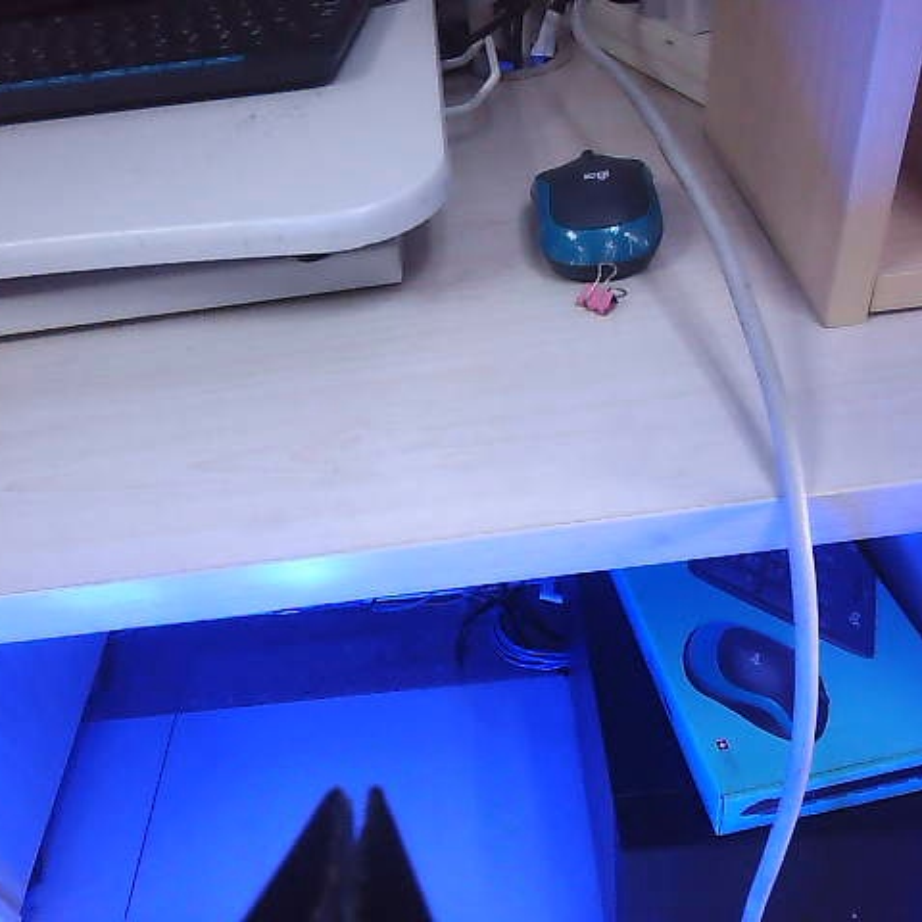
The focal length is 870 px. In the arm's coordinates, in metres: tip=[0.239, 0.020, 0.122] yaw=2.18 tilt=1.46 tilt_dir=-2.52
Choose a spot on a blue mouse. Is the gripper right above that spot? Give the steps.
Blue mouse: at (600, 214)
Where the gripper would land: below the image
Gap right in the image ~ 0.061 m
Gap up in the image ~ 0.315 m
Image right, in the arm's axes = (cos(yaw), sin(yaw)) = (cos(2.18), sin(2.18)) = (-0.572, 0.820)
Image up, in the arm's axes = (-sin(yaw), cos(yaw)) = (-0.820, -0.572)
Move = gap right * image right + gap up * image up = 0.061 * (-0.572, 0.820) + 0.315 * (-0.820, -0.572) = (-0.293, -0.130) m
Target = tip + move = (0.239, 0.020) + (-0.293, -0.130) = (-0.054, -0.110) m
Length of the move = sqrt((-0.293)**2 + (-0.130)**2) = 0.321 m
Lined up (within 0.02 m)? 0.321 >= 0.02, so no
